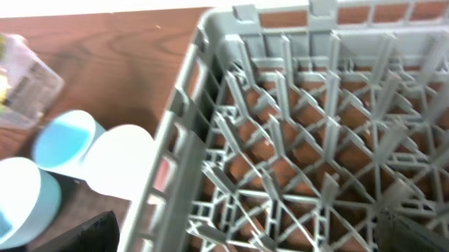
TCP to the light-blue cup at (65, 140) along tool axis:
8.3 inches
the light-blue cup at (65, 140) side relative to gripper (left/right):
Left
